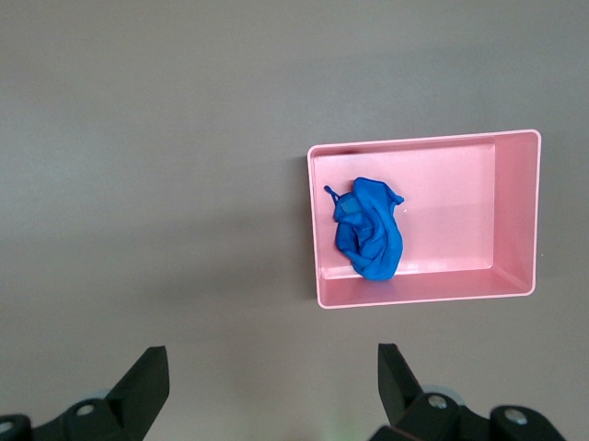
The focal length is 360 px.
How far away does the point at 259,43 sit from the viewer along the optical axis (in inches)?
22.33

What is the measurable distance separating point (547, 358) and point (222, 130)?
28.00 inches

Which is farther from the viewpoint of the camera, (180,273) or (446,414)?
(180,273)

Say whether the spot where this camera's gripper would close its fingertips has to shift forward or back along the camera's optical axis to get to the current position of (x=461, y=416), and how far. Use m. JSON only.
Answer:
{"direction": "back", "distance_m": 0.064}

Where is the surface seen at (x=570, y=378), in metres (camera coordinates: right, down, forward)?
(0.505, 0.291, 0.652)

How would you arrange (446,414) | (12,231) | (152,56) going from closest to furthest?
(446,414)
(152,56)
(12,231)

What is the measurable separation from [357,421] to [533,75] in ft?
2.234

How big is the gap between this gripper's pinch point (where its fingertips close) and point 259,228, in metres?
0.461

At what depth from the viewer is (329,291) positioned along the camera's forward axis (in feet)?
1.918

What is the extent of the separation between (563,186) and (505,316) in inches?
9.62

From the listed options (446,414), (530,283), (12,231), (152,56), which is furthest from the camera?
(12,231)

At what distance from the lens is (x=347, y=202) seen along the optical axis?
1.917 ft

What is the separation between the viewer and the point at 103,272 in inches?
25.26

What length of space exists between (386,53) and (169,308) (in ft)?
1.886

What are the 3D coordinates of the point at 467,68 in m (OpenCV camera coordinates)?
(0.274, -0.246, 0.565)

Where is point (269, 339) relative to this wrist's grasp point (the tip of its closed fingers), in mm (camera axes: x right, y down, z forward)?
(-40, 157, 491)

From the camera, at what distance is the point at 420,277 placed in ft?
1.996

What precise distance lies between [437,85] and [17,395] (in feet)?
3.150

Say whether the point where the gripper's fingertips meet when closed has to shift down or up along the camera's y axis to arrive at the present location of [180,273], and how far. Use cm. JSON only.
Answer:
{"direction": "down", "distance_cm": 3.3}

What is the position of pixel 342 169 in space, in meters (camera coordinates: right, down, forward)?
(0.077, -0.088, 0.597)

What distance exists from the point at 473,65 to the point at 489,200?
0.725 ft

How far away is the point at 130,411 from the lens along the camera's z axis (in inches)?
4.59

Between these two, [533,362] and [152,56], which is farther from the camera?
[533,362]

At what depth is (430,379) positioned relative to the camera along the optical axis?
0.661 meters

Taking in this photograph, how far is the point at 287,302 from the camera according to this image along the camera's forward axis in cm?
64.2

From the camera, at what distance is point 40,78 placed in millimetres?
587

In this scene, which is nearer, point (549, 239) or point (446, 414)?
point (446, 414)
